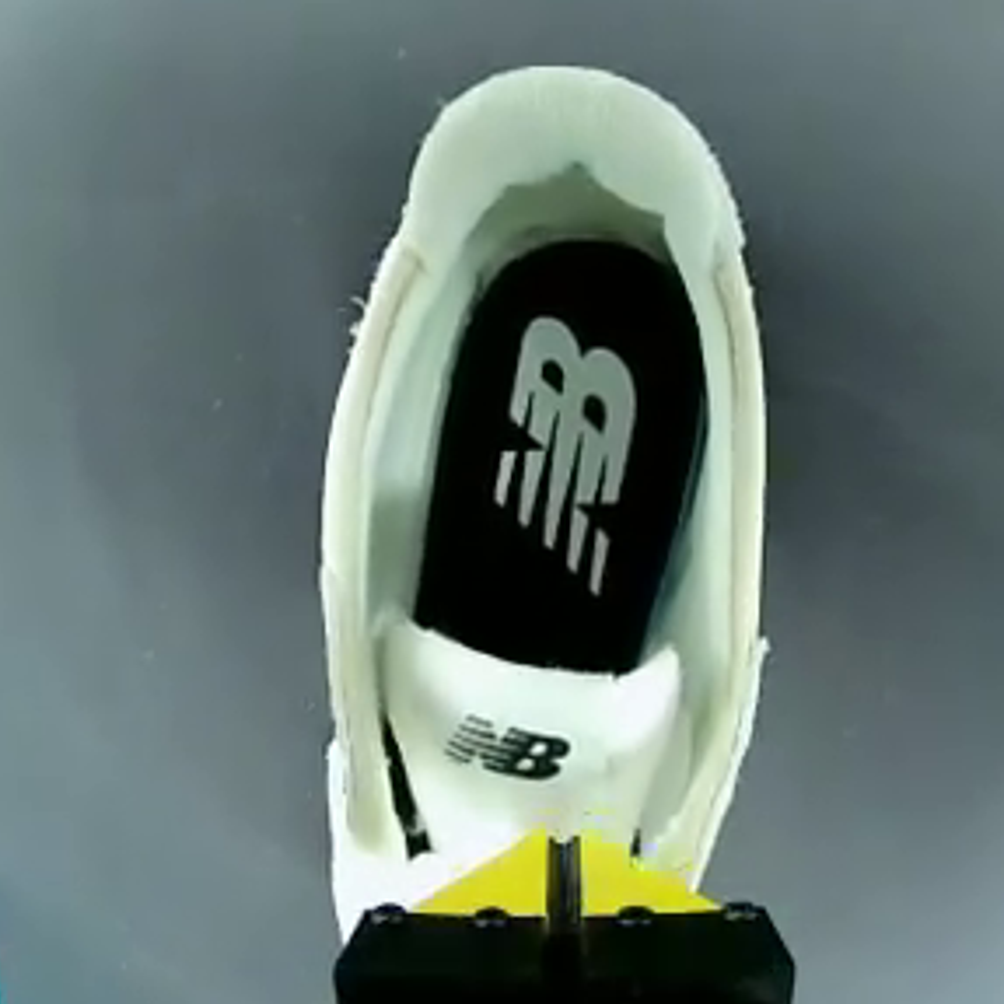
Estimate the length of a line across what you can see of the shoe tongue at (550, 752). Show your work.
True span ~ 4.5 cm
Endpoints: (398, 737), (659, 764)
Span in the image = sqrt((659 - 398)**2 + (764 - 737)**2) = 262 px
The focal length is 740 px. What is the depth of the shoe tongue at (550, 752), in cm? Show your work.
Distance = focal length * true span / span in the image = 740 * 4.5 / 262 = 12.7 cm
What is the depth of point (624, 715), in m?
0.119
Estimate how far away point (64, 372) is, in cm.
20.7
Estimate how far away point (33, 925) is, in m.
0.249
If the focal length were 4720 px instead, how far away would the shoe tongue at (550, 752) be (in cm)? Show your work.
Distance = focal length * true span / span in the image = 4720 * 4.5 / 262 = 81.1 cm
